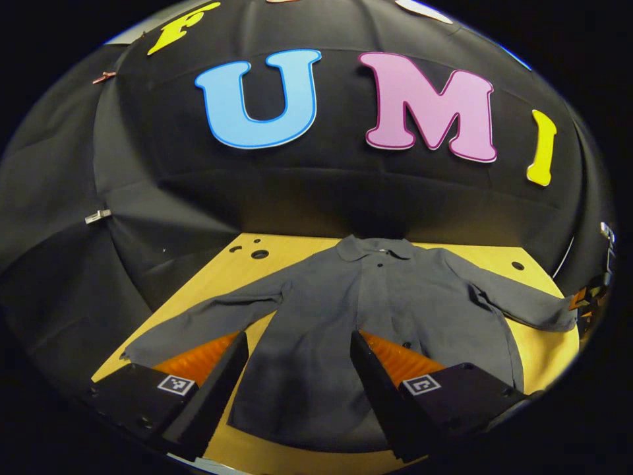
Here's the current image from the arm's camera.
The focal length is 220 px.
measured depth of pixel 331,120:
41 cm
pixel 151,156 minus pixel 457,270 depth:
8 cm
depth to pixel 341,295:
43 cm
depth of pixel 396,303:
39 cm
